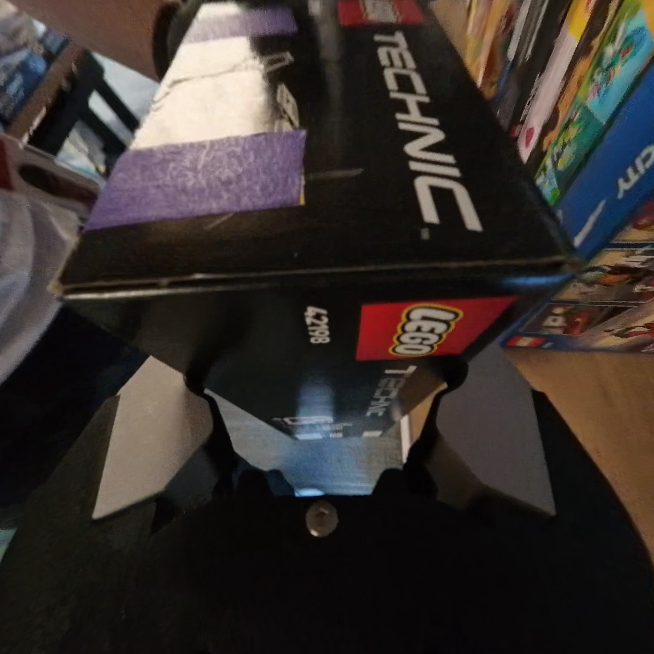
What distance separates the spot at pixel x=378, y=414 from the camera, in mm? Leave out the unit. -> 134
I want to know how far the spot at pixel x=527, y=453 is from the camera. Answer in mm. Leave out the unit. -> 65
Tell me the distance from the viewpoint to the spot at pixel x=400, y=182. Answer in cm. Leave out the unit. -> 5.3
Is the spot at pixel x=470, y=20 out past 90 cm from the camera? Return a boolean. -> false
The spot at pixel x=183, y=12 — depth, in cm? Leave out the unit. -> 14.1
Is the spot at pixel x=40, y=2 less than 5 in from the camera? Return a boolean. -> false
